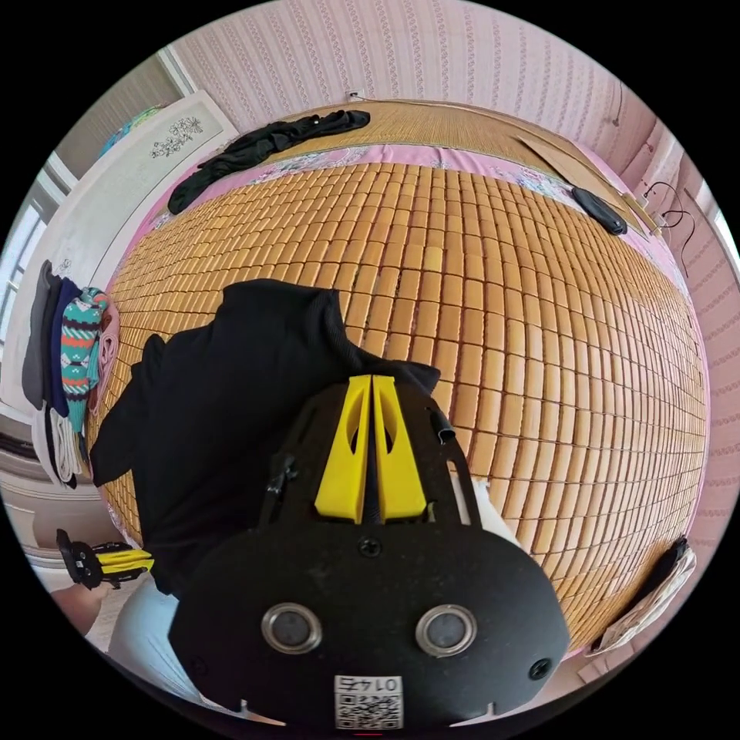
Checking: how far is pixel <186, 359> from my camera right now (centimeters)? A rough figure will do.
About 20cm from the camera.
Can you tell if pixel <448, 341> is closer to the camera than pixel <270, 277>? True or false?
True
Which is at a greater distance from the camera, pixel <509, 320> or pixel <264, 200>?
Pixel <264, 200> is the farther one.
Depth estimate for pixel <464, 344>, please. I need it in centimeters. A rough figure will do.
I'd estimate 17cm.
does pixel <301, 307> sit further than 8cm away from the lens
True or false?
True
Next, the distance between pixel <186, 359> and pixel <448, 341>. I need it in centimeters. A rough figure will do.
Looks like 28cm.
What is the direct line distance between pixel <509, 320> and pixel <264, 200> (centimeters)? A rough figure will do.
Somewhere around 41cm.
